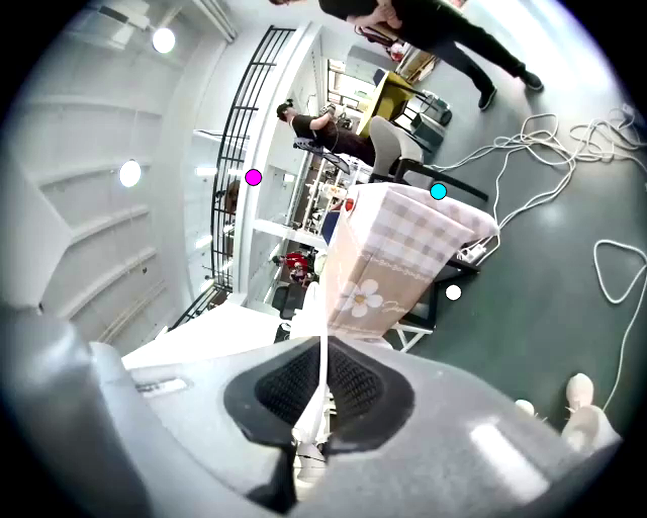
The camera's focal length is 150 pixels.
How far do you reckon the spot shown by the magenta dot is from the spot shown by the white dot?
3.756m.
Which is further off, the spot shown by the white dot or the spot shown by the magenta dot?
The spot shown by the magenta dot.
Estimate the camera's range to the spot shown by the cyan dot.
0.931m.
